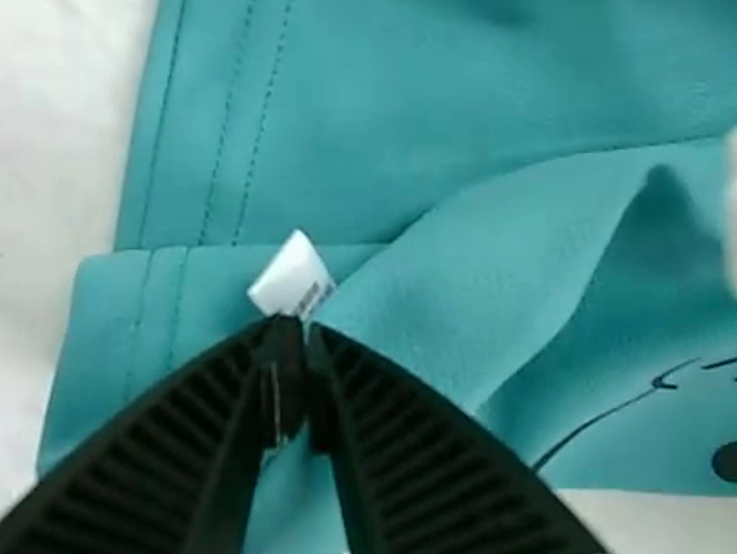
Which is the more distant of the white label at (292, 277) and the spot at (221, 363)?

Ranking the white label at (292, 277) and the spot at (221, 363) by depth, the farther comes out as the white label at (292, 277).

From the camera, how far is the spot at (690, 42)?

The distance between the lens and the spot at (690, 42) is 153 millimetres.

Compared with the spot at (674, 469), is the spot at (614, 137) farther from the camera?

no

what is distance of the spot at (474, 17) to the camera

In camera coordinates, the spot at (474, 17) has a depth of 154 millimetres.

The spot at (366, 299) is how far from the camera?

The spot at (366, 299) is at a depth of 156 millimetres.

